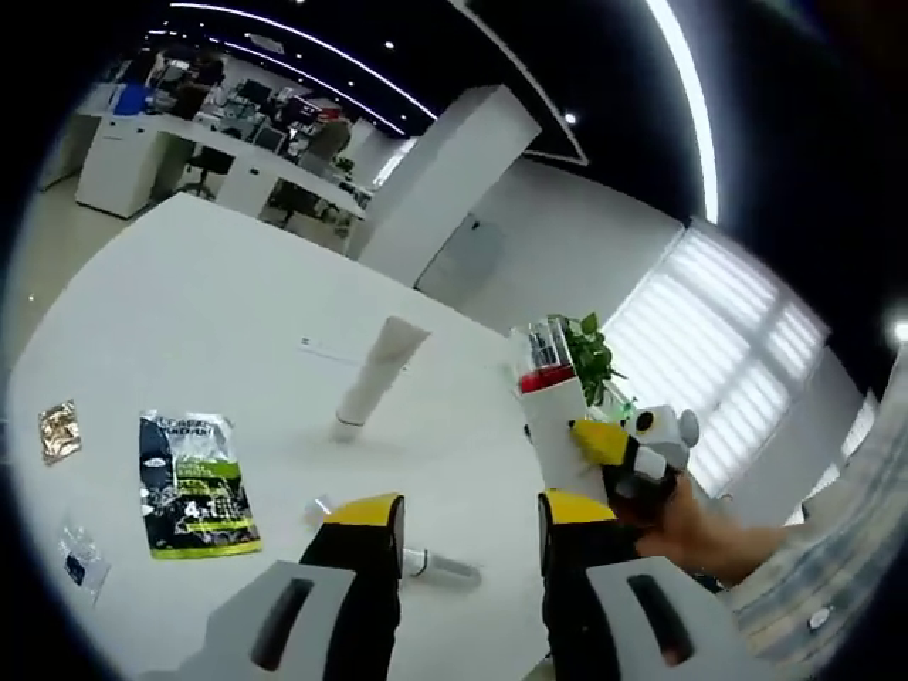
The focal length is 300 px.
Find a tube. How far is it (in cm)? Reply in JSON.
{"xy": [372, 372], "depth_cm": 33.6}
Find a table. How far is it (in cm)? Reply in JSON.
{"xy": [213, 341], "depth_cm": 30.5}
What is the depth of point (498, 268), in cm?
309.9
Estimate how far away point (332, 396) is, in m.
0.412
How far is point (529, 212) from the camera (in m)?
3.027
